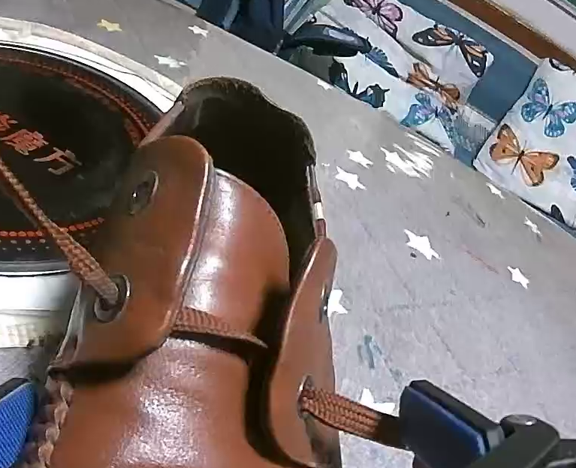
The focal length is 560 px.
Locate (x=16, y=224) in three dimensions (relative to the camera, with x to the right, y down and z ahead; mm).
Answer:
(-123, -5, 233)

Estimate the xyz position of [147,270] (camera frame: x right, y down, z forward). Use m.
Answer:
(-0.030, 0.008, 0.118)

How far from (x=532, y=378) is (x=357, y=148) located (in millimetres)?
235

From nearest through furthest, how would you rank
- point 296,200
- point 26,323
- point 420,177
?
point 26,323, point 296,200, point 420,177

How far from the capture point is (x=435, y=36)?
5.453 feet

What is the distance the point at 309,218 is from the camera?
8.36 inches

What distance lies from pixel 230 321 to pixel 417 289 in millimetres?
227

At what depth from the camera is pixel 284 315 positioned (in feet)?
0.426

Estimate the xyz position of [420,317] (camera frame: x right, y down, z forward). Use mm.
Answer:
(76, 47, 310)

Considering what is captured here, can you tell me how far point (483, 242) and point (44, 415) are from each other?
1.254 ft

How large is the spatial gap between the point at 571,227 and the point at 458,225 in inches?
54.92

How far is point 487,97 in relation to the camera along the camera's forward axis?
68.00 inches

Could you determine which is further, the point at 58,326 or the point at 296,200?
the point at 296,200

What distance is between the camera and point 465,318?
1.084 feet

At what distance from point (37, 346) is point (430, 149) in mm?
447

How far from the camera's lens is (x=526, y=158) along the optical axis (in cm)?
162.2

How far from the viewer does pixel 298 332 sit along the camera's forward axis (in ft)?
0.433

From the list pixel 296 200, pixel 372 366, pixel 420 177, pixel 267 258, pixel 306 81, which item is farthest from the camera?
pixel 306 81

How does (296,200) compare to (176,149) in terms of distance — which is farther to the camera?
(296,200)

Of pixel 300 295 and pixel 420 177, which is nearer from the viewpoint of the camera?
pixel 300 295

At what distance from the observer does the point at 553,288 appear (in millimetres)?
433

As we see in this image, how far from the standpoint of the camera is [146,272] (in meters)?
0.118

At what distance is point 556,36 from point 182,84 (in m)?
2.282
